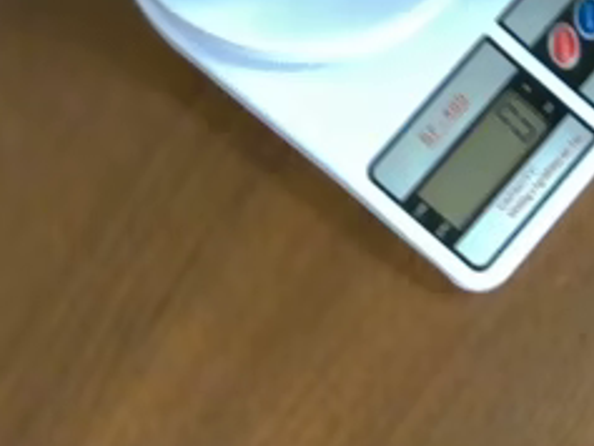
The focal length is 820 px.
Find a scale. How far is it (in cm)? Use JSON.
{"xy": [459, 51], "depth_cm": 29.2}
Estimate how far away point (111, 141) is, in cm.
31.8
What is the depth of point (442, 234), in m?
0.29
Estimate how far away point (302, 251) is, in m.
0.31
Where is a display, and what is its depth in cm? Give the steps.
Location: (500, 144)
Endpoints: (440, 212), (531, 105)
Apparent size = sqrt((531 - 440)^2 + (212 - 105)^2) = 140 px
Actual size ≈ 5.1 cm
Distance = focal length * actual size / apparent size = 820 * 5.1 / 140 = 29.9 cm
